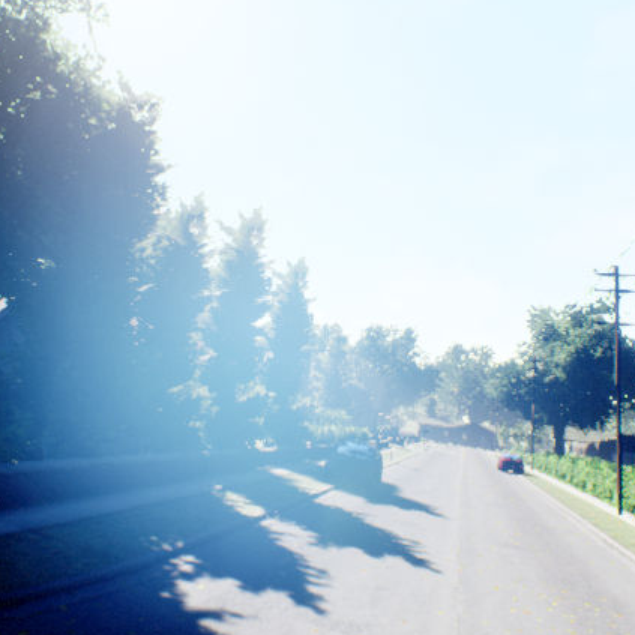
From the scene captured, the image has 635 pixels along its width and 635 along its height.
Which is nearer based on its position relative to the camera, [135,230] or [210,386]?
[135,230]

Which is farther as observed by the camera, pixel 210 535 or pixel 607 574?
pixel 607 574

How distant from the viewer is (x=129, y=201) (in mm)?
11874

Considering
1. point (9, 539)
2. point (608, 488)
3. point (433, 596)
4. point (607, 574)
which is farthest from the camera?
point (608, 488)

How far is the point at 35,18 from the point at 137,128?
3.70 m

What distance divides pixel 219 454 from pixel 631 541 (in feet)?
44.2

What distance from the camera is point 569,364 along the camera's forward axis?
70046 mm

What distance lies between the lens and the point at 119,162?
12.5 m

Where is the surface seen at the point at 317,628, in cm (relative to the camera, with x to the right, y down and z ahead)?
(-3, 383, 618)

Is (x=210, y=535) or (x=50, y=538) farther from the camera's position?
(x=210, y=535)

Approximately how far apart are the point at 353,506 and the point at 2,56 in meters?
15.9

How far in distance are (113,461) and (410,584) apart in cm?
716

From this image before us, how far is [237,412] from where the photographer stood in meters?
17.9

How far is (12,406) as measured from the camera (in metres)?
9.25

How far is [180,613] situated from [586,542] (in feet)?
45.3

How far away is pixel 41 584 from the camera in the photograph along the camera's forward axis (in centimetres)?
579

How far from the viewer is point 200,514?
10531mm

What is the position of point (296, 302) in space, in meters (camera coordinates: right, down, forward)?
(-1.21, -0.86, 25.65)

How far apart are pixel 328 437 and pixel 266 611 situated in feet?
88.3

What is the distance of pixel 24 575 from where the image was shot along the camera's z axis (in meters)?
5.96

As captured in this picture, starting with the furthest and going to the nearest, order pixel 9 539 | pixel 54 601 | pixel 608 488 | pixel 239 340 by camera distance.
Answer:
pixel 608 488
pixel 239 340
pixel 9 539
pixel 54 601

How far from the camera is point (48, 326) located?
10.8 metres

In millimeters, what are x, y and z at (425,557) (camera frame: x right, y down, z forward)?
(2201, 4953, 10386)
